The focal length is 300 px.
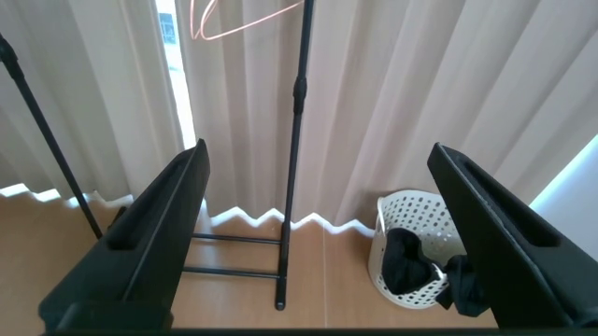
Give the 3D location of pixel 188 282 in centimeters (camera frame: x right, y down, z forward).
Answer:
(-43.0, 45.1, 119.1)

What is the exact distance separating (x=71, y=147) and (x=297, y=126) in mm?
978

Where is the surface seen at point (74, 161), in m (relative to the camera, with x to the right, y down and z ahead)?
(-0.926, -0.031, 1.246)

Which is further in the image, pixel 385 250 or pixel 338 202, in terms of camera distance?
pixel 338 202

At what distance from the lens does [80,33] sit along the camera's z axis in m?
0.842

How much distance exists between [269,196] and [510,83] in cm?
97.9

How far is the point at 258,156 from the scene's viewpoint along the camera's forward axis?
1162 millimetres

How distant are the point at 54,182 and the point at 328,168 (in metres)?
1.215

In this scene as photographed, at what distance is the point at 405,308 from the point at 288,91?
3.122ft

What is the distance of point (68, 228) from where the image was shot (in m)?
1.321

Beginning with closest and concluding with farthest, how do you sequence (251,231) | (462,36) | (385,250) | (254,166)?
1. (462,36)
2. (385,250)
3. (254,166)
4. (251,231)

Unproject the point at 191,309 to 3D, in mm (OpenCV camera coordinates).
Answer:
(-393, 525, 1117)

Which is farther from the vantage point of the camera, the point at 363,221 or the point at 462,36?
the point at 363,221

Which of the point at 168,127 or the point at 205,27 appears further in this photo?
the point at 168,127

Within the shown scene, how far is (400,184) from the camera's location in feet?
4.039

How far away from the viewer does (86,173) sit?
4.245ft

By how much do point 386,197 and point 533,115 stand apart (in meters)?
0.555

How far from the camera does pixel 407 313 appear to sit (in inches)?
46.32

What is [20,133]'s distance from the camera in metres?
1.140

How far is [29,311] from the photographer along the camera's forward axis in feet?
3.472

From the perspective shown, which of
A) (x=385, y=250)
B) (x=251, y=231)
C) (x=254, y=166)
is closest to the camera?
(x=385, y=250)

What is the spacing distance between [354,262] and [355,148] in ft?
1.747

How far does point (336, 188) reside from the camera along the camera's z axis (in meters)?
1.281
